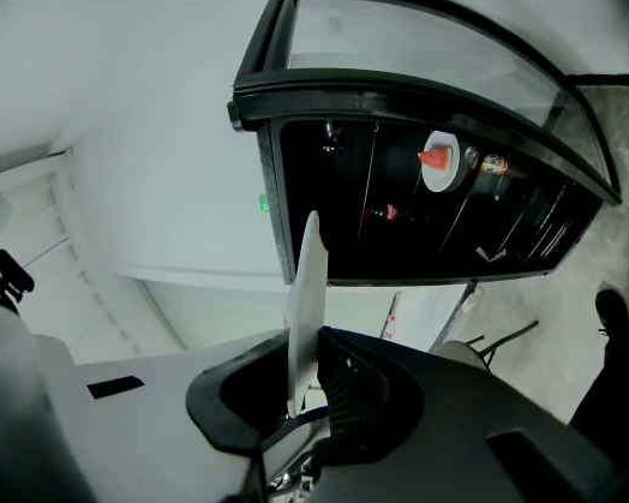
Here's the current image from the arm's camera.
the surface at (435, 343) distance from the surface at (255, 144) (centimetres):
169
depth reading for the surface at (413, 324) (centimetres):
107
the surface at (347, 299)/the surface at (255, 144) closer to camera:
surface at (255, 144)
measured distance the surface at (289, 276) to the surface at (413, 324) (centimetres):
106
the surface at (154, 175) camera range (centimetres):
62
